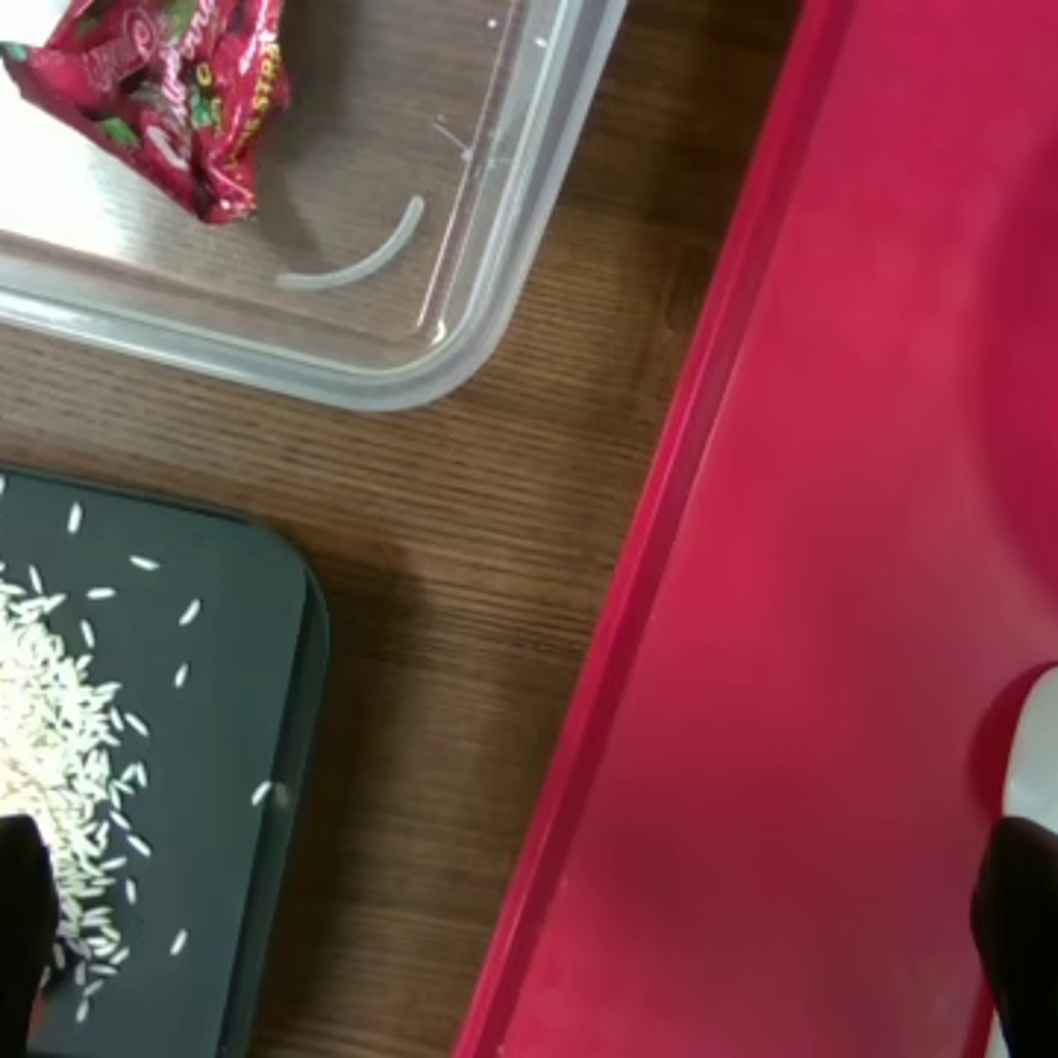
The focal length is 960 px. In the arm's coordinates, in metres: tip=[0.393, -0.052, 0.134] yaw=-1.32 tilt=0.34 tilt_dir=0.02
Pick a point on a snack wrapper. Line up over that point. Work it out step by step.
Snack wrapper: at (183, 54)
Going straight down, the gripper lands at: (471, 593)
Gap right in the picture ≈ -0.055 m
Gap up in the picture ≈ 0.111 m
Picture right, in the arm's axes = (cos(yaw), sin(yaw)) = (cos(-1.32), sin(-1.32)) = (0.248, -0.969)
Picture up, in the arm's axes = (-sin(yaw), cos(yaw)) = (0.969, 0.248)
Move = gap right × picture right + gap up × picture up = -0.055 × (0.248, -0.969) + 0.111 × (0.969, 0.248) = (0.094, 0.081) m
Goal = tip + move = (0.393, -0.052) + (0.094, 0.081) = (0.487, 0.029) m
Distance to move = √(0.094² + 0.081²) = 0.124 m
Lined up to begin with (within 0.02 m)? 0.124 ≥ 0.02, so no
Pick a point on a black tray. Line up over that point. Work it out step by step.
Black tray: at (236, 724)
Going straight down, the gripper lands at: (471, 593)
Gap right in the picture ≈ -0.059 m
Gap up in the picture ≈ -0.031 m
Picture right, in the arm's axes = (cos(yaw), sin(yaw)) = (cos(-1.32), sin(-1.32)) = (0.248, -0.969)
Picture up, in the arm's axes = (-sin(yaw), cos(yaw)) = (0.969, 0.248)
Move = gap right × picture right + gap up × picture up = -0.059 × (0.248, -0.969) + (-0.031) × (0.969, 0.248) = (-0.045, 0.049) m
Goal = tip + move = (0.393, -0.052) + (-0.045, 0.049) = (0.348, -0.003) m
Distance to move = √((-0.045)² + 0.049²) = 0.067 m
Lined up to begin with (within 0.02 m)? 0.067 ≥ 0.02, so no
